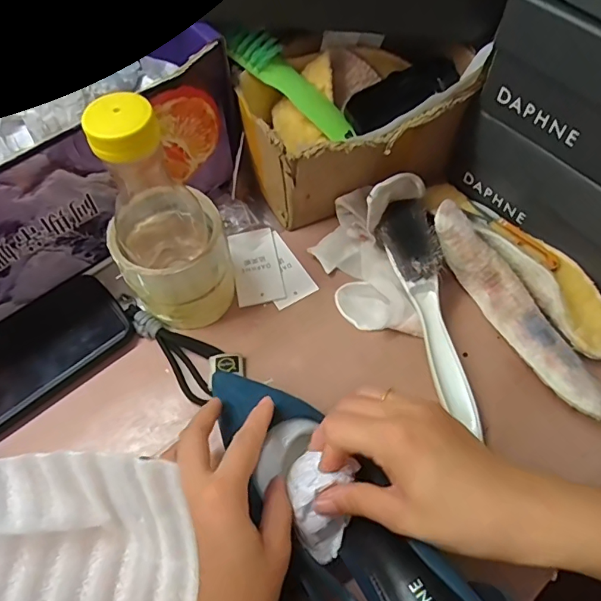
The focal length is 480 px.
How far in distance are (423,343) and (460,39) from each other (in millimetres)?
270

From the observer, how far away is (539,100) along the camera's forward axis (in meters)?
0.362

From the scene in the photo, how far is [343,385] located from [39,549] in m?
0.244

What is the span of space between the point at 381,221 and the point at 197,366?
0.667ft

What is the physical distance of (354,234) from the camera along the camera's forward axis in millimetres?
439

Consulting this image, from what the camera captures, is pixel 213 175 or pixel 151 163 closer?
pixel 151 163

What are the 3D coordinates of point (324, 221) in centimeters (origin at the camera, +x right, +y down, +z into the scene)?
(2.3, -7.8, 47.1)

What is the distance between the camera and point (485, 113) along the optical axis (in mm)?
407

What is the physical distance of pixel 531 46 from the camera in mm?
343

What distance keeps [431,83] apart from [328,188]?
14.8 cm

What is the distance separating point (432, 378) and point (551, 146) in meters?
0.206

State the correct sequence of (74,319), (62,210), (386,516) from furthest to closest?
(74,319) → (62,210) → (386,516)

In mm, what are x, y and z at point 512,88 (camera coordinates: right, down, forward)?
(167, -167, 375)

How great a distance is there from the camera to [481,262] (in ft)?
1.324

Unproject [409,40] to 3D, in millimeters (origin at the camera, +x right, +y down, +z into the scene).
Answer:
(101, -241, 441)

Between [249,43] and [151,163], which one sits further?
[249,43]

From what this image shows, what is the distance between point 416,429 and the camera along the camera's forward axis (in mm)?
247

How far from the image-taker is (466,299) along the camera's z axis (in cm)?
42.3

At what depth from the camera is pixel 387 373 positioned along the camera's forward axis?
0.387 metres

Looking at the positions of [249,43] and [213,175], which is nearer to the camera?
[249,43]

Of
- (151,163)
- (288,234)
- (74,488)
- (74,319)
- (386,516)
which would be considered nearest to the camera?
(74,488)

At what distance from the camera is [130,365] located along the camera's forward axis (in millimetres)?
400

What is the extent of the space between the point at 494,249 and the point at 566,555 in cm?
25.4
